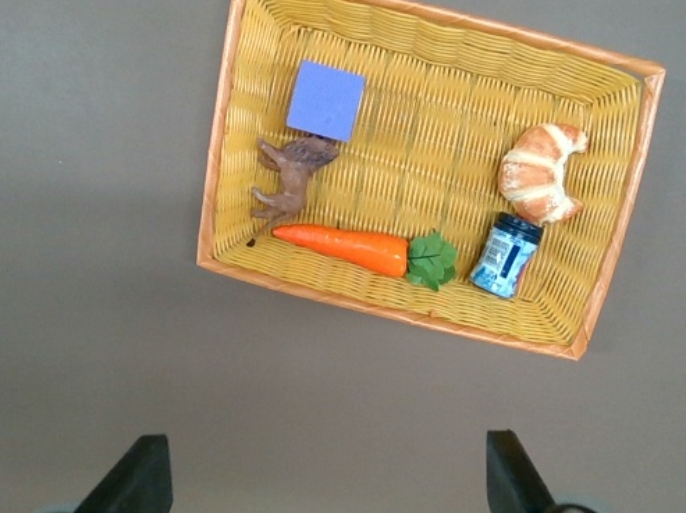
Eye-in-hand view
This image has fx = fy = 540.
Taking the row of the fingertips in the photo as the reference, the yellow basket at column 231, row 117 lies above it.
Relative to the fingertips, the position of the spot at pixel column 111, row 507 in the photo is lower.
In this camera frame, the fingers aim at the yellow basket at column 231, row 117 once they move up.
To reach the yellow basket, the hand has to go left.
